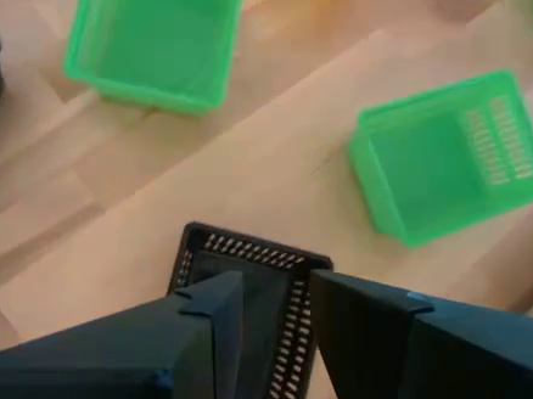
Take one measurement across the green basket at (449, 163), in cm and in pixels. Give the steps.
True size: about 14.7 cm
Edges: (362, 189), (531, 123)
Size in the image = sqrt((531 - 362)^2 + (189 - 123)^2) = 181 px
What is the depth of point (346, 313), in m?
0.079
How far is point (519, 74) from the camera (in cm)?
40.1
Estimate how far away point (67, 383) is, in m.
0.035
